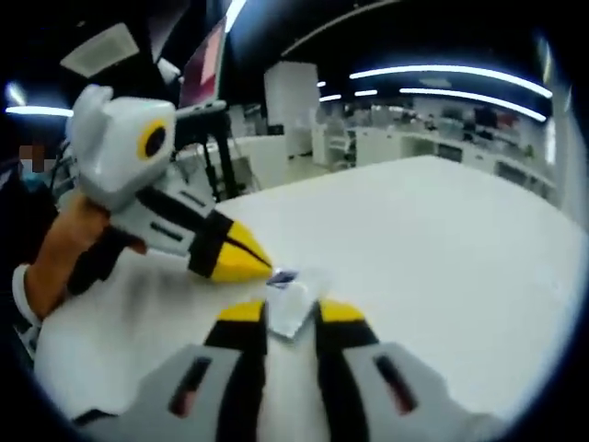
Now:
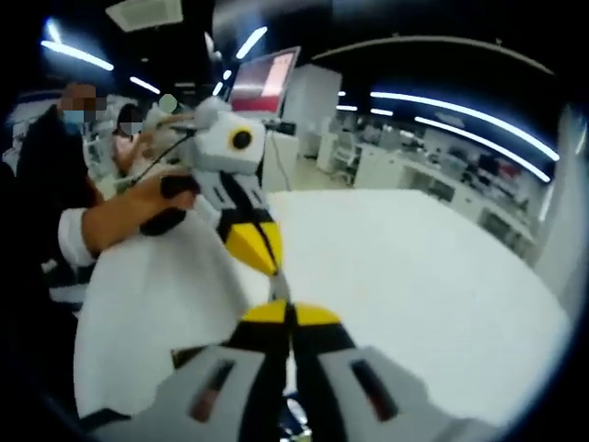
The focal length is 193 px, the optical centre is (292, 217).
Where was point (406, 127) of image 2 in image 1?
[393, 102]
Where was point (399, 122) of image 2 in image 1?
[386, 98]
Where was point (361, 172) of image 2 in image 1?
[359, 155]
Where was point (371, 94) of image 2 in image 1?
[350, 77]
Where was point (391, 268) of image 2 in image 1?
[444, 299]
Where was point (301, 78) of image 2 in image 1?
[276, 78]
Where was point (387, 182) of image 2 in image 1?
[389, 158]
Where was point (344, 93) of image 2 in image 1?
[324, 83]
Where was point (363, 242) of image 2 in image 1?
[377, 253]
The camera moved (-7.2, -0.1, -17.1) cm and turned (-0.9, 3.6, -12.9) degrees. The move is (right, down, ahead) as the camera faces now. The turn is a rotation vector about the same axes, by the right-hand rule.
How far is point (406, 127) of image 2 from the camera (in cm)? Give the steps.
In image 1: (393, 102)
Lens distortion: too large to triangulate
Depth by eye ≈ 385.8 cm
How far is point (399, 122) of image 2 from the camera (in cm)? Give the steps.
In image 1: (386, 98)
Lens distortion: too large to triangulate
Depth by eye ≈ 391.1 cm
